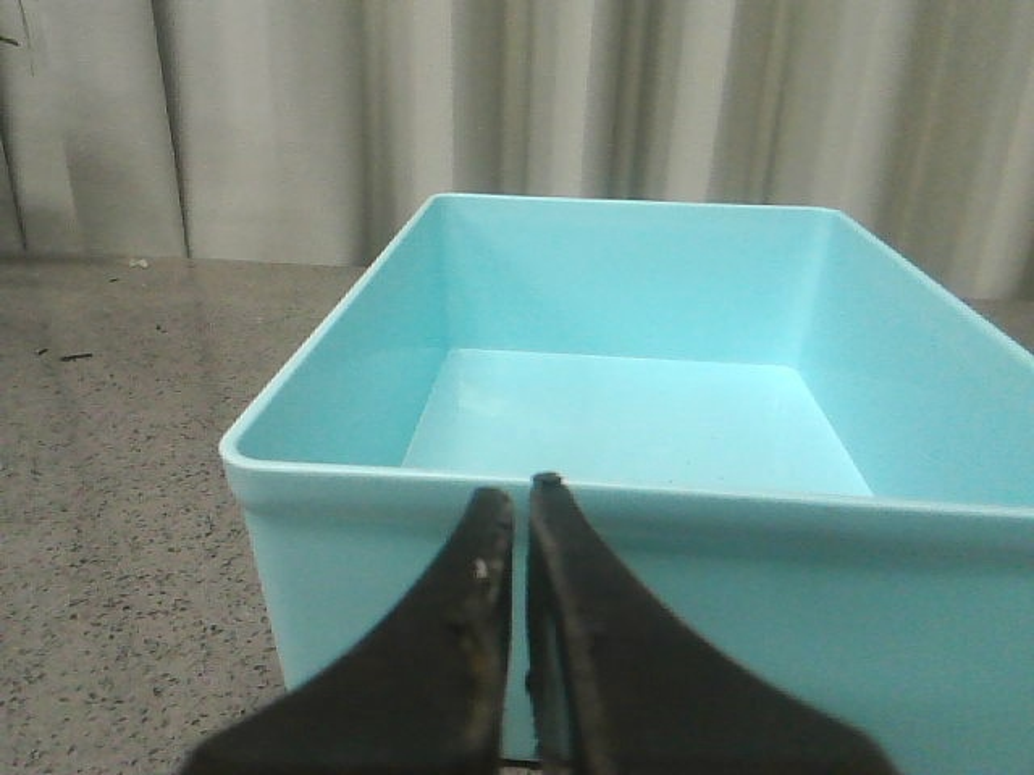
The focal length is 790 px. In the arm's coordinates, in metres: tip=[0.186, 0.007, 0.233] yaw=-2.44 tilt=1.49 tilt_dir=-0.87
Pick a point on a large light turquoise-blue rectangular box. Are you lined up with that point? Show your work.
Large light turquoise-blue rectangular box: pixel (647, 535)
Where the gripper would land, going straight down: below the picture
Gap right in the picture ≈ 0.035 m
Gap up in the picture ≈ 0.060 m
Picture right, in the arm's axes = (cos(yaw), sin(yaw)) = (cos(-2.44), sin(-2.44)) = (-0.764, -0.645)
Picture up, in the arm's axes = (-sin(yaw), cos(yaw)) = (0.645, -0.764)
Move = gap right * picture right + gap up * picture up = 0.035 * (-0.764, -0.645) + 0.060 * (0.645, -0.764) = (0.012, -0.068) m
Goal = tip + move = (0.186, 0.007) + (0.012, -0.068) = (0.198, -0.061) m
Distance to move = sqrt(0.012^2 + (-0.068)^2) = 0.069 m
Lined up (within 0.02 m)? 0.069 >= 0.02, so no
